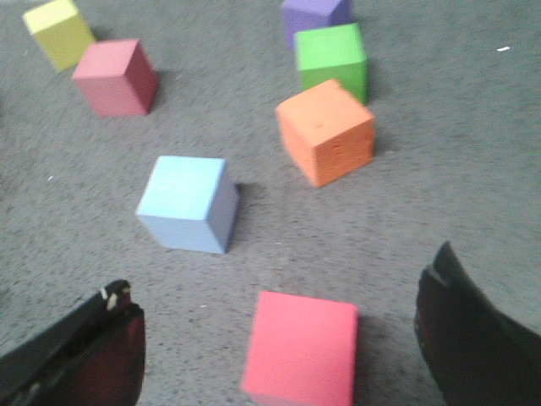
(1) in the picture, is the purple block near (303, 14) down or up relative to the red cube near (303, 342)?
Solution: up
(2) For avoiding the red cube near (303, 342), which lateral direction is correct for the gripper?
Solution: left
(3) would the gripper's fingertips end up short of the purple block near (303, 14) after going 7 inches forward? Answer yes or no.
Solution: yes
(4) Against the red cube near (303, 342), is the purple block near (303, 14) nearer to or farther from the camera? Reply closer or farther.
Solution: farther
